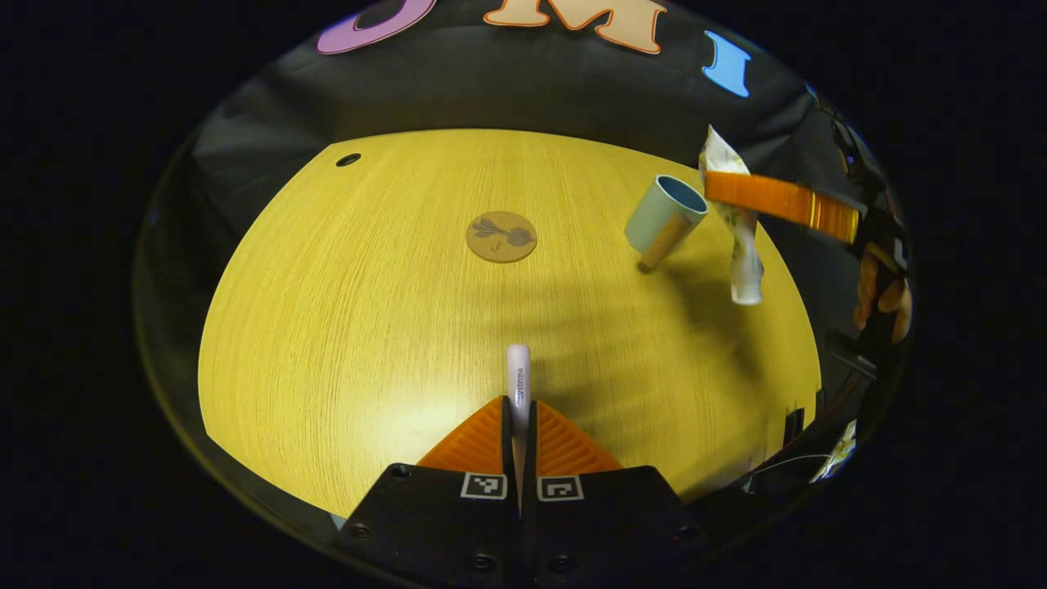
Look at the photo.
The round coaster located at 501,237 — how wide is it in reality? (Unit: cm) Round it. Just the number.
8
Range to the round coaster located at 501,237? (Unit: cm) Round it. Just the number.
28
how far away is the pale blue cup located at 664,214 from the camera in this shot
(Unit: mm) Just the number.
241
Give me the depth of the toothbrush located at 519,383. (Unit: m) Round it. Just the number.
0.14
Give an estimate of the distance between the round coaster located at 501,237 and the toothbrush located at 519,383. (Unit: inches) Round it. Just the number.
8
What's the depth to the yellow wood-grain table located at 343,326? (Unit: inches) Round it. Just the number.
8
